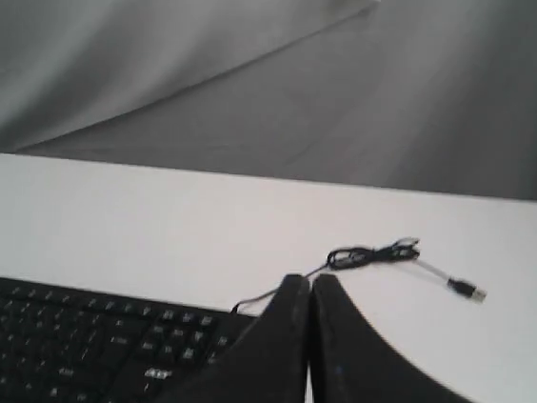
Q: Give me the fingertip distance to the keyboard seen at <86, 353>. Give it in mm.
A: 366 millimeters
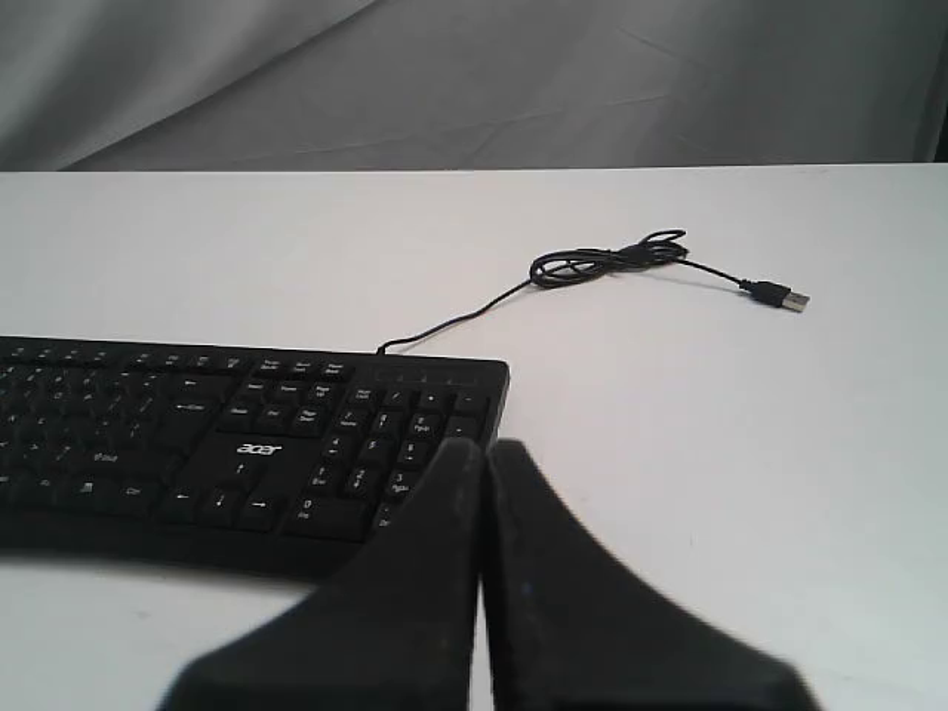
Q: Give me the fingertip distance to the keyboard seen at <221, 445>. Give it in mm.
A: 284 millimeters
